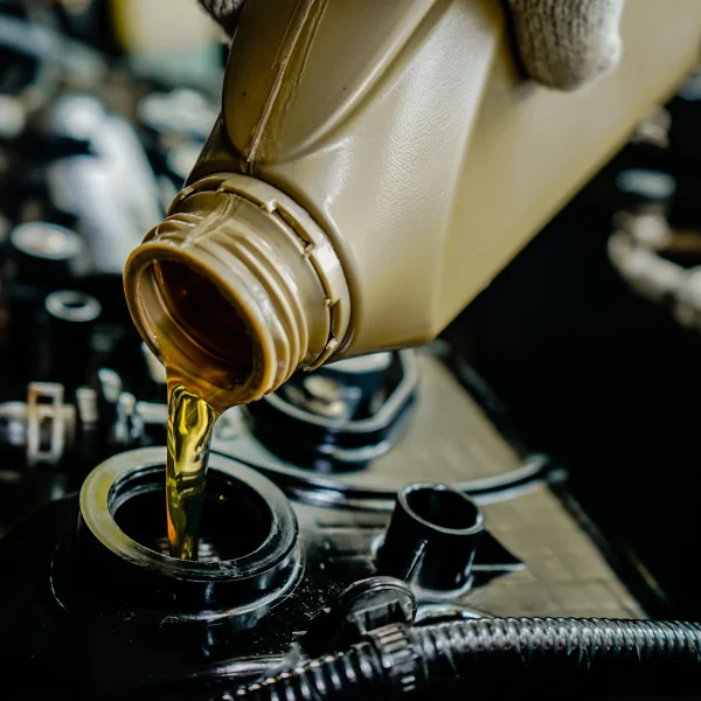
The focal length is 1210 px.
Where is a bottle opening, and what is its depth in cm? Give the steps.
Pixel: (206, 317)
Opposite edges: (159, 261), (250, 374)
Size in the image = √((250 − 159)² + (374 − 261)²) = 145 px
Real size ≈ 3.2 cm
Distance from the camera = focal length × real size ÷ size in the image = 1210 × 3.2 ÷ 145 = 26.7 cm
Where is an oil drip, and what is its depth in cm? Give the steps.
Pixel: (185, 466)
Opposite edges: (171, 370), (185, 557)
Size in the image = √((185 − 171)² + (557 − 370)²) = 188 px
Real size ≈ 4.5 cm
Distance from the camera = focal length × real size ÷ size in the image = 1210 × 4.5 ÷ 188 = 29.0 cm
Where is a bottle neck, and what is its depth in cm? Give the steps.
Pixel: (237, 291)
Opposite edges: (184, 191), (284, 380)
Size in the image = √((284 − 184)² + (380 − 191)²) = 214 px
Real size ≈ 4.5 cm
Distance from the camera = focal length × real size ÷ size in the image = 1210 × 4.5 ÷ 214 = 25.4 cm
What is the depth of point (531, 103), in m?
0.30
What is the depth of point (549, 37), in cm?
28.2
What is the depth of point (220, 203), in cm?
25.5
